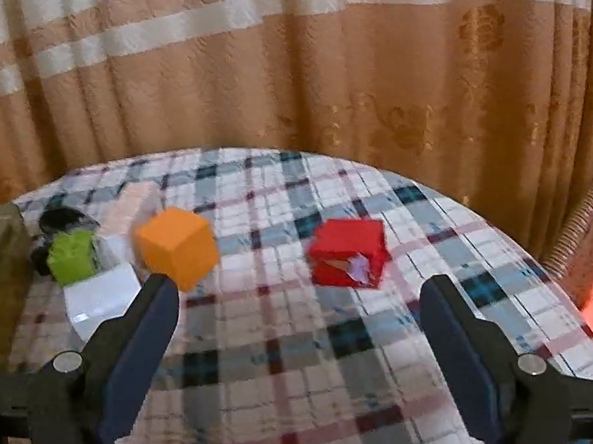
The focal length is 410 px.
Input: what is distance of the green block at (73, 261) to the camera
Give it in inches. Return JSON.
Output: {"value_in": 9.4}
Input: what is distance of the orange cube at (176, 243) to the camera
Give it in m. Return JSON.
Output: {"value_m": 0.243}
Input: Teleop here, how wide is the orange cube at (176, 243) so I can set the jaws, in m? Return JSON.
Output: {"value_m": 0.052}
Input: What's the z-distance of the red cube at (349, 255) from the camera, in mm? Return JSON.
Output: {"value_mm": 228}
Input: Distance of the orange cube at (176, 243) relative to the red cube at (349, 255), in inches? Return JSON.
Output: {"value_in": 4.2}
